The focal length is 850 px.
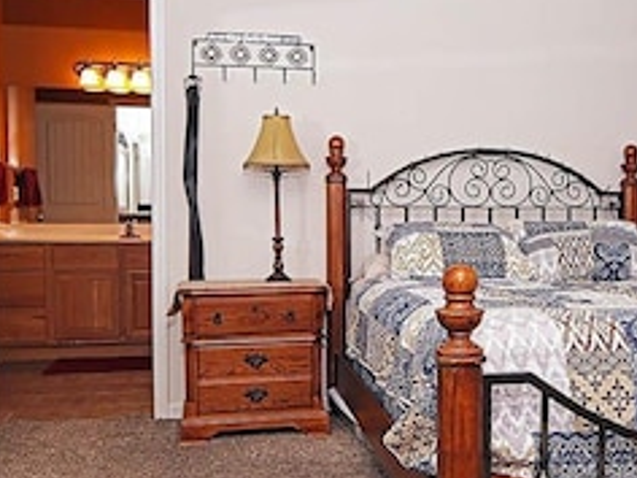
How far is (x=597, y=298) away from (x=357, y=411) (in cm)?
112

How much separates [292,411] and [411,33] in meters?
1.92

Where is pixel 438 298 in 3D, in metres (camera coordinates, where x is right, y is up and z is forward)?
(0.41, -0.20, 2.77)

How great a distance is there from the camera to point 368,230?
4.20 m

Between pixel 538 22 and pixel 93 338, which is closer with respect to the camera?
pixel 538 22

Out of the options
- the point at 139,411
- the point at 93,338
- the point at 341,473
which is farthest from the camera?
the point at 93,338

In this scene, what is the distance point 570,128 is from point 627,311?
7.67 feet

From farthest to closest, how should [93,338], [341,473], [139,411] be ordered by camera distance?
[93,338] > [139,411] > [341,473]

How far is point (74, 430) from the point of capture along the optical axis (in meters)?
3.92

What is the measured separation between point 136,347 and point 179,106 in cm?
243

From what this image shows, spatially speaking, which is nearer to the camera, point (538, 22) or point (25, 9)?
point (538, 22)

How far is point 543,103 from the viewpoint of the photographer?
14.0 ft

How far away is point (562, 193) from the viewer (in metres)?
4.31

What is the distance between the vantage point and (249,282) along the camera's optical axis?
3955 millimetres

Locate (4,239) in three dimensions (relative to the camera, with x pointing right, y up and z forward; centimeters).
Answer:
(-197, 0, 581)

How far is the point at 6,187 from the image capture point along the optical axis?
6.23 m

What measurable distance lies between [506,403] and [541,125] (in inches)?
103

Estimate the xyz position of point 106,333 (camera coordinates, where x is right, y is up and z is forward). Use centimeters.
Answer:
(-136, -63, 589)

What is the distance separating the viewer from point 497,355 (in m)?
1.99

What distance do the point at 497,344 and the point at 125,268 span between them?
13.9 ft

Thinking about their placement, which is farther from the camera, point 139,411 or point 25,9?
point 25,9

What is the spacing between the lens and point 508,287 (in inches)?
127

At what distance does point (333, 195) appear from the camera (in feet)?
13.2
